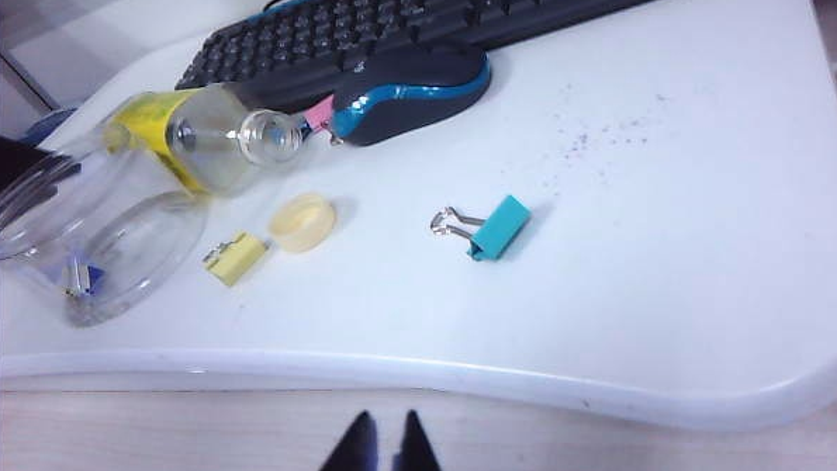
Find: distance between gripper tips and the teal clip. Reply in plain English.
Distance from the claw tips to the teal clip is estimated at 153 mm.
How far away is the blue mouse from the hand's fingertips? Reply in plain English.
The blue mouse is located 259 mm from the end effector's fingertips.
